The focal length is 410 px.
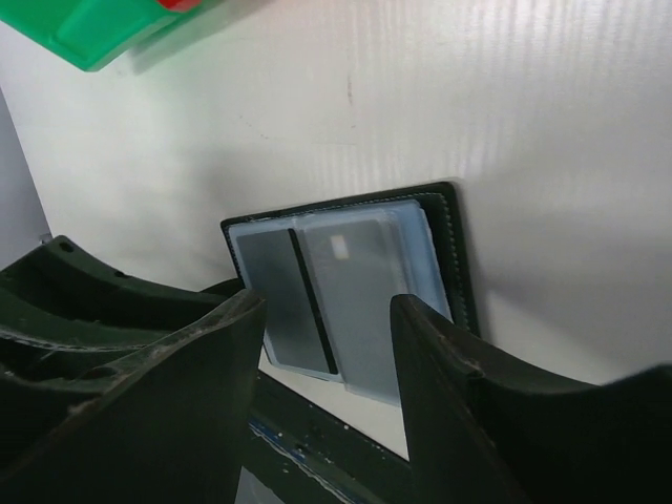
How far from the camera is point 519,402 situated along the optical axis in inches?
1.83

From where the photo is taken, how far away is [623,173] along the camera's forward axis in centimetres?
11.8

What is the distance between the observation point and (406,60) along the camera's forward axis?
0.151 metres

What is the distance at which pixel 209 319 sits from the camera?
0.109 m

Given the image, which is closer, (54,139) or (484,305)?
(484,305)

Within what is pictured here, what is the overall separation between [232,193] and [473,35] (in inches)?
6.51

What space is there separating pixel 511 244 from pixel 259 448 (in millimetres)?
292

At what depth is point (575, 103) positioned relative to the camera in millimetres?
120

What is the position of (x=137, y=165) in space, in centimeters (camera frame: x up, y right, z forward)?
(6.7, -15.9, 33.1)

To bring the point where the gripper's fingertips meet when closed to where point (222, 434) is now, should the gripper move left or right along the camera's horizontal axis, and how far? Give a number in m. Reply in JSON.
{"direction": "left", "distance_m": 0.022}

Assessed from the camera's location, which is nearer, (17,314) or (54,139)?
(17,314)

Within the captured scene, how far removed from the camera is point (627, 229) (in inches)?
4.79

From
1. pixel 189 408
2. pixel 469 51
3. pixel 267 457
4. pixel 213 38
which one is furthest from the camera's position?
pixel 267 457

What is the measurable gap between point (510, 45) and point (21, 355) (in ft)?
0.743

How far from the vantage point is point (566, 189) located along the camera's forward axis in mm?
129

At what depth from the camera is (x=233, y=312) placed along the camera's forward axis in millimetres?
114

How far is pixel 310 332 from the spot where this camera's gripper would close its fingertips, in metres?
0.089

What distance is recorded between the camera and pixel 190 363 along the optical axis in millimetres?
80

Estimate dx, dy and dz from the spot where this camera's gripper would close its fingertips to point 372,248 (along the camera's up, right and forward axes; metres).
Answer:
(0.019, 0.019, 0.030)

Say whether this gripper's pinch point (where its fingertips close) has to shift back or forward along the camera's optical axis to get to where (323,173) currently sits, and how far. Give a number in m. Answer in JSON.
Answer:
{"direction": "forward", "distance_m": 0.048}

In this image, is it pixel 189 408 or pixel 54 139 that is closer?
pixel 189 408

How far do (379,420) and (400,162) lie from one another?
147 millimetres

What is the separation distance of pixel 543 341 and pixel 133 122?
30.8 centimetres

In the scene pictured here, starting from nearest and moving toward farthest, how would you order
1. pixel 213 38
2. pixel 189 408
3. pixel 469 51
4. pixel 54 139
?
pixel 189 408, pixel 469 51, pixel 213 38, pixel 54 139

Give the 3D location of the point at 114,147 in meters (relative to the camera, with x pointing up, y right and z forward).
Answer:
(0.087, -0.187, 0.350)

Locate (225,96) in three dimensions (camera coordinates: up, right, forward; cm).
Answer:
(8.5, -6.0, 22.8)

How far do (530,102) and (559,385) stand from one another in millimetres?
96
